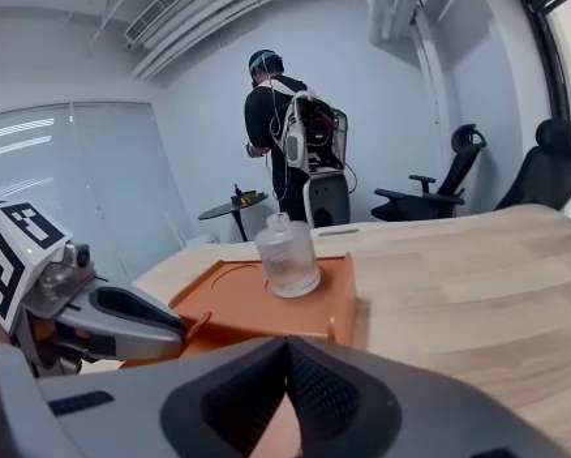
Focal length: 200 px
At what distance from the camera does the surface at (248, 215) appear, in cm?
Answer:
About 237.6 centimetres.
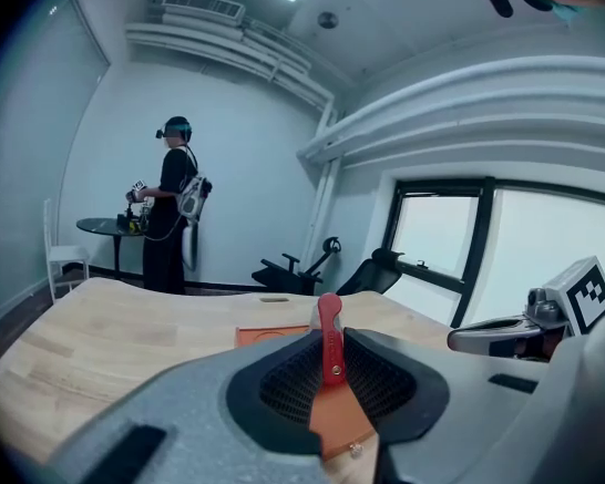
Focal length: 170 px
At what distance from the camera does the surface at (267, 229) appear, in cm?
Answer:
About 212.1 centimetres.
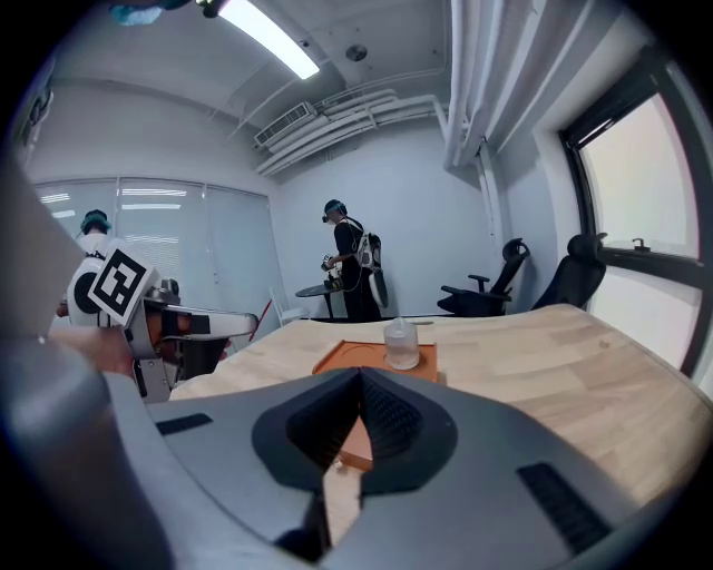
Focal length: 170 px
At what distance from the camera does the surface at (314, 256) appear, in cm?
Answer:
About 248.0 centimetres.
